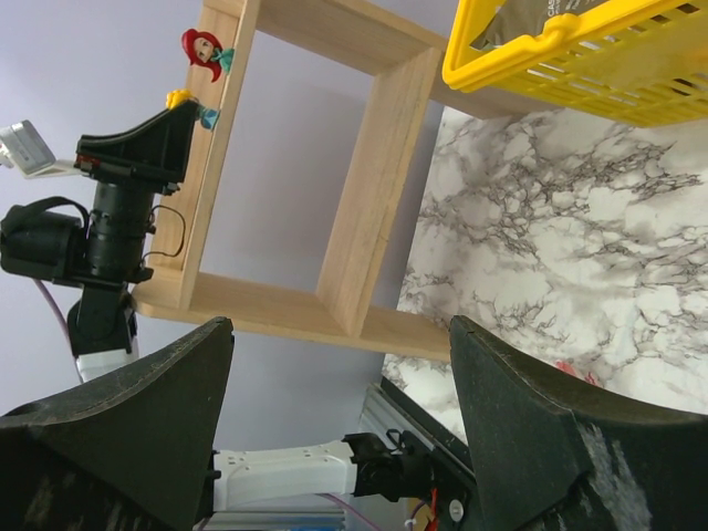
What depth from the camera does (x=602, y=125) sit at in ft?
1.732

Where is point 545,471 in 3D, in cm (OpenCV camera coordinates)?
(3.2, 3.4, 7.3)

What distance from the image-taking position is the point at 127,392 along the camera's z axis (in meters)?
0.084

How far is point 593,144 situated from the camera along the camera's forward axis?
1.751 ft

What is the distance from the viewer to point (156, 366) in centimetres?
9.8

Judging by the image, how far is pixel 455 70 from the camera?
401 mm

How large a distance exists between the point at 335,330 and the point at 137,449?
0.498m

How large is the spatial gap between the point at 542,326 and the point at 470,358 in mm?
480

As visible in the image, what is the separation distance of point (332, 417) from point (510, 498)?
90.0 centimetres

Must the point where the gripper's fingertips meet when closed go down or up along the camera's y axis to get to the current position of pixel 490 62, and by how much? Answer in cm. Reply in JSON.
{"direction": "up", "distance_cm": 18.4}

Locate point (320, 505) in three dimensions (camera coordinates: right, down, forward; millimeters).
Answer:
(-80, 519, 943)

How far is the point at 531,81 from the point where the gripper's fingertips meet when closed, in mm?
341

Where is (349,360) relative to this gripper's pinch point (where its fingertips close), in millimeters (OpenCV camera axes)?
(-11, 179, 789)

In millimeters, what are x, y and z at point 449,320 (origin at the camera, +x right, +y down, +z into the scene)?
(158, 89, 741)

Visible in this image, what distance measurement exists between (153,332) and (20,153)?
0.463m

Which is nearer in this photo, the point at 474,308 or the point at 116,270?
the point at 116,270

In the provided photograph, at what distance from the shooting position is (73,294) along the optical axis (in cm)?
73.7

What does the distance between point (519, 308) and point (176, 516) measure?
0.560 m

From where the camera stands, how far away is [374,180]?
601 mm

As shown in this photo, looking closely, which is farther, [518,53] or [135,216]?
[135,216]

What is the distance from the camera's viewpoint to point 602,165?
51.5 centimetres

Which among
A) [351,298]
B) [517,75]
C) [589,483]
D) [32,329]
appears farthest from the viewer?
[32,329]

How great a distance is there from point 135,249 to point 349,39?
375 mm

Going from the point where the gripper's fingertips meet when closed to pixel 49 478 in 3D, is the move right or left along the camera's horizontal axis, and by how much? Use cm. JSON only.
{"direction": "left", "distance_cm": 3.7}

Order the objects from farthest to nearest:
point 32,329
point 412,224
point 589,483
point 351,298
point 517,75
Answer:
point 412,224 > point 32,329 > point 351,298 > point 517,75 > point 589,483

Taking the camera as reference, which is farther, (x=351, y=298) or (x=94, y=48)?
(x=94, y=48)

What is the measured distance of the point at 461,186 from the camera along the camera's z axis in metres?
0.791
